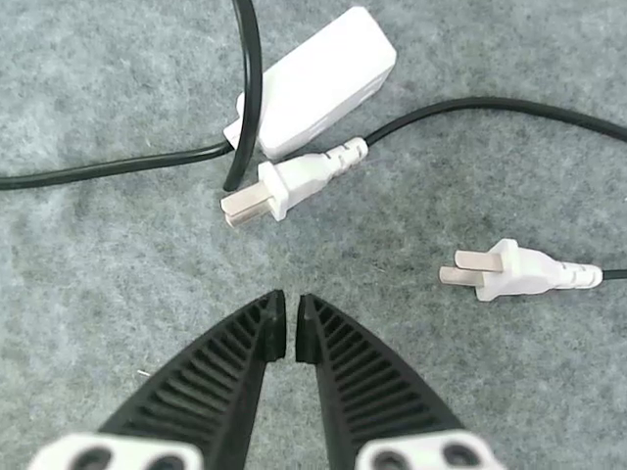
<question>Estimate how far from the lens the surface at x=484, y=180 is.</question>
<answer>about 6.3 in</answer>
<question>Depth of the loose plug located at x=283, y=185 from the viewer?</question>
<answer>about 5.4 in</answer>
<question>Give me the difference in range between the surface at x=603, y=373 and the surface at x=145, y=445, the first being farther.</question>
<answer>about 3.4 in</answer>
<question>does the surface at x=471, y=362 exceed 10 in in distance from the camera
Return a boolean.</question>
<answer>false</answer>
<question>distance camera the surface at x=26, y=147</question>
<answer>about 6.2 in</answer>
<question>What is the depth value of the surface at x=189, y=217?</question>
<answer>about 6.2 in</answer>
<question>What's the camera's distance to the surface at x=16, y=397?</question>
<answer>about 6.1 in</answer>
